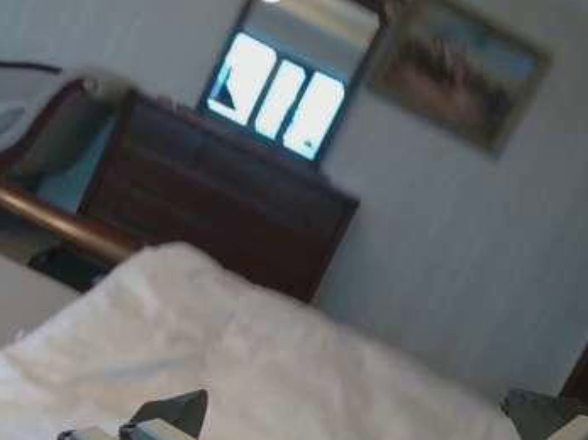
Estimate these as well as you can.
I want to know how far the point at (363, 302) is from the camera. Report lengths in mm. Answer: From the lens, the point at (363, 302) is about 3590 mm away.
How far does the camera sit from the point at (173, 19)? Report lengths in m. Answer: Seen from the camera, the point at (173, 19) lies at a depth of 3.43 m.
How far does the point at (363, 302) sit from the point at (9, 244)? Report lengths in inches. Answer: The point at (9, 244) and the point at (363, 302) sit about 70 in from each other.
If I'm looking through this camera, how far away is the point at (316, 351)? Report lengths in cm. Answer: The camera sees the point at (316, 351) at a depth of 131 cm.
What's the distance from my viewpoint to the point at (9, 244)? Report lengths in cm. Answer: Seen from the camera, the point at (9, 244) lies at a depth of 303 cm.
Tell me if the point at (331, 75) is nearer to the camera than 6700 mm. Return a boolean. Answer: true
